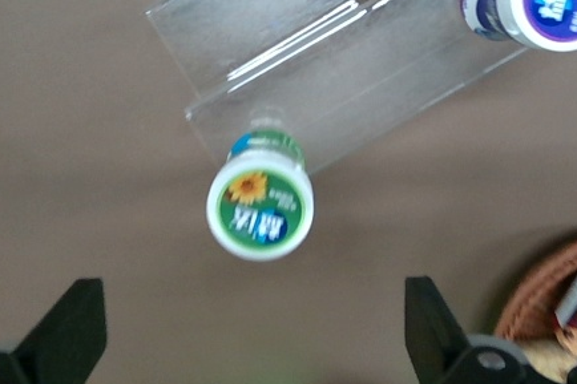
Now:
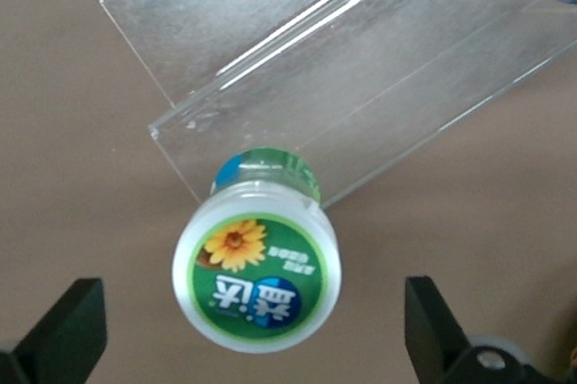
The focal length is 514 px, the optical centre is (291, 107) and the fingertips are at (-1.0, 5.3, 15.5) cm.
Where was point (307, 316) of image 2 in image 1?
[290, 236]
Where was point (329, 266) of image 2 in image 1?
[306, 205]
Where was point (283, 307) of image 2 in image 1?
[276, 231]
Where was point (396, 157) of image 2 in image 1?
[362, 142]
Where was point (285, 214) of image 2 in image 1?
[281, 171]
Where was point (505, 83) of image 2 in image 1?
[441, 94]
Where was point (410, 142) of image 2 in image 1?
[372, 132]
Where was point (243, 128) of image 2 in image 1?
[251, 115]
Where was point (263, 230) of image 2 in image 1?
[266, 180]
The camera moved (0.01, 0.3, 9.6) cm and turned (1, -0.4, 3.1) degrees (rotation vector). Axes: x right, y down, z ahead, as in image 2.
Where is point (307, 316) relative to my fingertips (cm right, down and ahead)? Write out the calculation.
Match in image 1: (290, 236)
Lens distortion: small
Corrected for the turn = (290, 236) rotated by (-1, 0.4, -3.1) degrees = (301, 245)
Shift in y = 245 - 316 = -71 px
Pixels from centre = 245 - 107 = 138 px
Depth = (focal length * move down - pixels from centre * move ahead) / shift = (514 * 0.3 - 138 * 9.6) / (-71) = (154.2 - 1324.8) / (-71) = -1170.6 / (-71) = 16.5 cm
Right of the camera = (x - centre x) * depth / focal length = (307 - 291) * 16.5 / 514 = 0.5 cm
Down from the camera = (y - centre y) * depth / focal length = (316 - 107) * 16.5 / 514 = 6.7 cm
From the fingertips = (right, down, depth) - fingertips = (0.5, 6.7, 16.5) - (-1.0, 5.3, 15.5) = (1.5, 1.4, 1.0) cm
Between the fingers? maybe
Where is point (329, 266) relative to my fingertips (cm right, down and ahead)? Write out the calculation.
Match in image 1: (306, 205)
Lens distortion: small
Corrected for the turn = (306, 205) rotated by (-1, 0.4, -3.1) degrees = (315, 213)
Shift in y = 213 - 266 = -53 px
Pixels from centre = 213 - 107 = 106 px
Depth = (focal length * move down - pixels from centre * move ahead) / shift = (514 * 0.3 - 106 * 9.6) / (-53) = (154.2 - 1017.6) / (-53) = -863.4 / (-53) = 16.3 cm
Right of the camera = (x - centre x) * depth / focal length = (329 - 291) * 16.3 / 514 = 1.2 cm
Down from the camera = (y - centre y) * depth / focal length = (266 - 107) * 16.3 / 514 = 5.0 cm
From the fingertips = (right, down, depth) - fingertips = (1.2, 5.0, 16.3) - (-1.0, 5.3, 15.5) = (2.2, -0.3, 0.8) cm
Between the fingers? maybe
